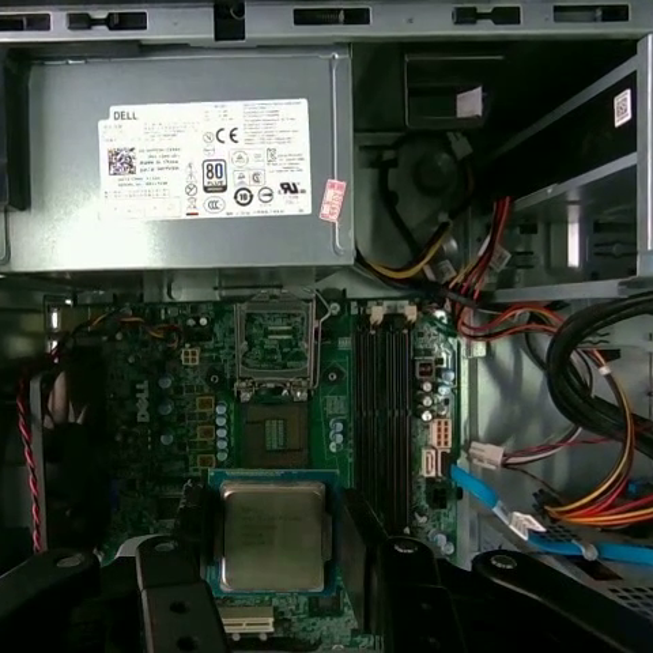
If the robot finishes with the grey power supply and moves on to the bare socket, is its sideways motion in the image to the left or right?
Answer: Right
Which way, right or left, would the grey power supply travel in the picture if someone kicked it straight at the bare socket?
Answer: Right
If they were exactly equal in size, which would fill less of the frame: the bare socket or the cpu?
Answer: The bare socket
